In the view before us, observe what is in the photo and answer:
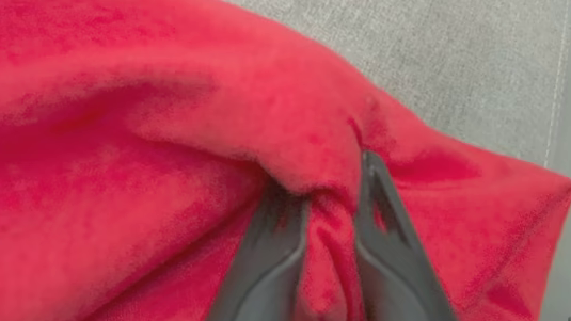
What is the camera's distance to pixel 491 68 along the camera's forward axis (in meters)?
0.236

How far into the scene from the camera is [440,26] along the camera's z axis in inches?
9.60

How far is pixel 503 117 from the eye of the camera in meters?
0.232

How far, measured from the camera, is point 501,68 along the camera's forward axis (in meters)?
0.236

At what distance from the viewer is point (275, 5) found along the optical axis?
24.1cm

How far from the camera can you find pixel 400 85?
0.233 m
